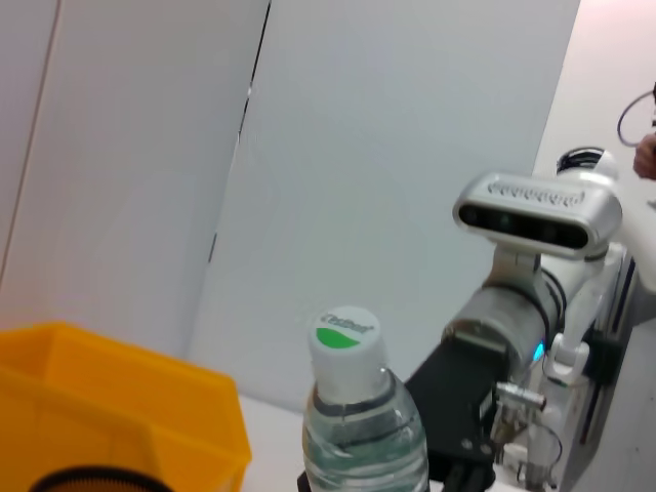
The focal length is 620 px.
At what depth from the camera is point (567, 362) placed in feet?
5.93

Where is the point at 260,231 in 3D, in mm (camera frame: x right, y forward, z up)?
(-83, 865, 24)

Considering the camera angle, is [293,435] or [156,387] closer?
[156,387]

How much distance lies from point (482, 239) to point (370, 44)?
29.3 centimetres

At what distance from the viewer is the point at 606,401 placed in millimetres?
1930

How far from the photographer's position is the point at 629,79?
94.75 inches

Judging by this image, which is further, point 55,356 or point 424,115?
point 424,115

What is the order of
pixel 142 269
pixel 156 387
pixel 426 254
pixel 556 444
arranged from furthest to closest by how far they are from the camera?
pixel 556 444, pixel 426 254, pixel 142 269, pixel 156 387

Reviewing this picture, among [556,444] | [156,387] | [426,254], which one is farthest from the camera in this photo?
[556,444]

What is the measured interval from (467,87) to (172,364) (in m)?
0.51

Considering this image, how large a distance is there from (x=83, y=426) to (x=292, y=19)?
606 millimetres

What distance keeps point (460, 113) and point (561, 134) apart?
184.9 cm

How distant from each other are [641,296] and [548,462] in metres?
0.57

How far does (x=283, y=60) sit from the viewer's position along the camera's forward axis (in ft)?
2.77

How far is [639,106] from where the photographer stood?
7.842 feet

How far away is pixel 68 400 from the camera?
42.6cm

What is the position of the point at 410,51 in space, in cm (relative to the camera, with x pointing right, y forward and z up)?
(11.6, 81.0, 25.4)

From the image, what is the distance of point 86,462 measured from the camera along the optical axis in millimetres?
427

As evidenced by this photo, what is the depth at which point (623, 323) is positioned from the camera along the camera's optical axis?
1912 millimetres

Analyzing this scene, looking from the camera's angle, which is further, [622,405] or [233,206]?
[622,405]

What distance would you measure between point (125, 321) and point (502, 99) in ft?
1.74

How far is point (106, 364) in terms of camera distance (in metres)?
0.56

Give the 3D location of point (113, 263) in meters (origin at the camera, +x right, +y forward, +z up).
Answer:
(-0.216, 0.654, -0.016)
